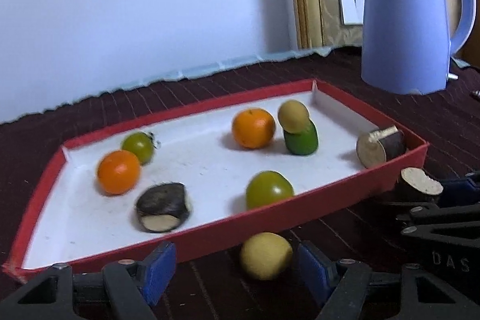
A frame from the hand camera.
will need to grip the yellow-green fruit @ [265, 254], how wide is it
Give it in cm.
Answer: Something like 2.9 centimeters.
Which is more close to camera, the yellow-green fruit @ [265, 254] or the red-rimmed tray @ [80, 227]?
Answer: The nearer one is the yellow-green fruit.
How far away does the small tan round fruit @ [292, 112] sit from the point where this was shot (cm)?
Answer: I'd estimate 24.8 centimeters.
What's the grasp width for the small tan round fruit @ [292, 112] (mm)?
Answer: Around 27 millimeters across.
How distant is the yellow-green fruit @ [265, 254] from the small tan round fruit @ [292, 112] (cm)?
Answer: Close to 13.3 centimeters.
